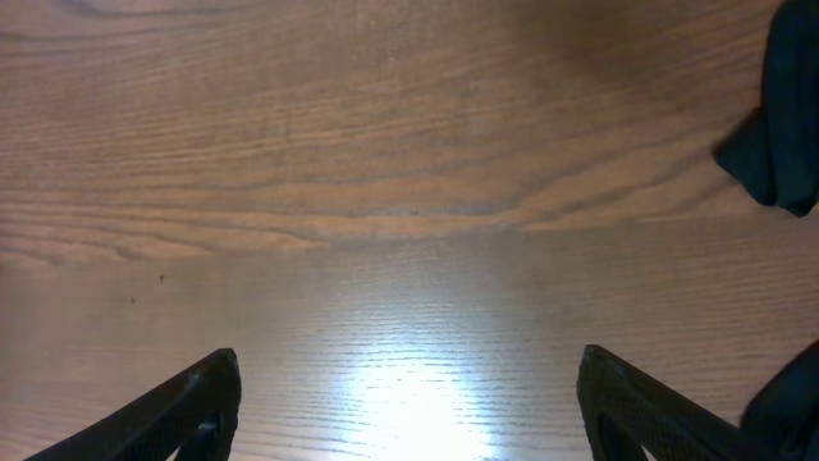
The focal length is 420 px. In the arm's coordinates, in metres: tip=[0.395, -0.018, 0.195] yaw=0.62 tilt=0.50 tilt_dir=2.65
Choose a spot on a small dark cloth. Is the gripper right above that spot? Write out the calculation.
Small dark cloth: at (765, 154)
Where the gripper would land: (475, 284)
Offset right in the image ≈ 0.170 m
Offset up in the image ≈ 0.084 m
Image right, in the arm's axes = (cos(yaw), sin(yaw)) = (cos(0.62), sin(0.62)) = (0.814, 0.581)
Image up, in the arm's axes = (-sin(yaw), cos(yaw)) = (-0.581, 0.814)
Move = offset right * image right + offset up * image up = 0.170 * (0.814, 0.581) + 0.084 * (-0.581, 0.814) = (0.090, 0.167) m
Target = tip + move = (0.395, -0.018) + (0.090, 0.167) = (0.485, 0.149) m
Length of the move = sqrt(0.090^2 + 0.167^2) = 0.190 m
Lined up (within 0.02 m)? 0.190 >= 0.02, so no
